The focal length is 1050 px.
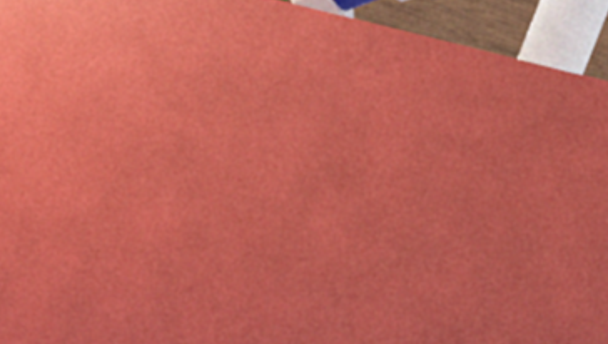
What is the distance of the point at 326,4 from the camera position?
133.1cm

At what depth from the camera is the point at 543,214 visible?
0.899 m

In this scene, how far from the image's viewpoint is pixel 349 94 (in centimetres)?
98.3

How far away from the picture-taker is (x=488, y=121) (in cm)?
92.6

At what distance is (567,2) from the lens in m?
1.368
